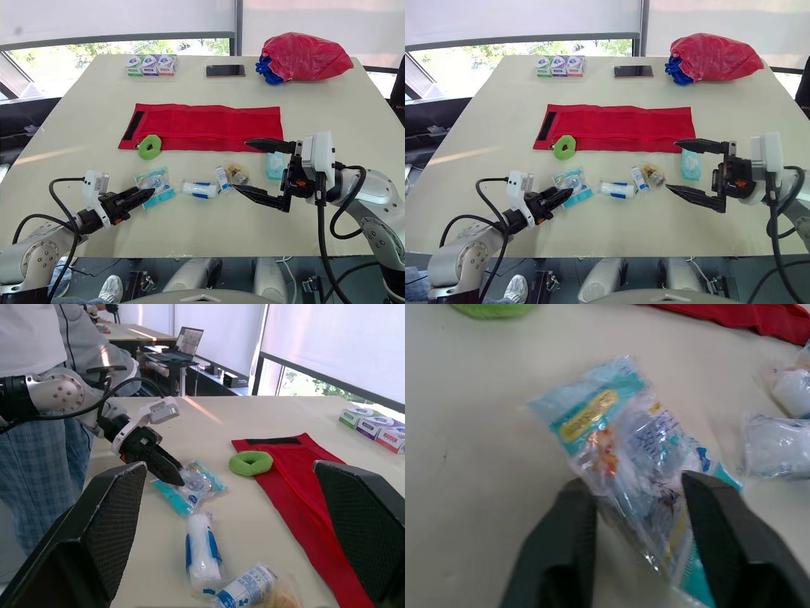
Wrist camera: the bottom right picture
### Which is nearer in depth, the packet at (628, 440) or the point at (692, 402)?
The packet at (628, 440).

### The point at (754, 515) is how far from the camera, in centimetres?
About 6.6 centimetres.

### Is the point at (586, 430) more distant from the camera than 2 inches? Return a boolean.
True

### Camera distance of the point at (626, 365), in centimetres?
About 12.5 centimetres.

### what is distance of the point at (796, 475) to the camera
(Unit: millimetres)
About 145 millimetres.

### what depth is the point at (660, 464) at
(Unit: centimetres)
About 10.2 centimetres.

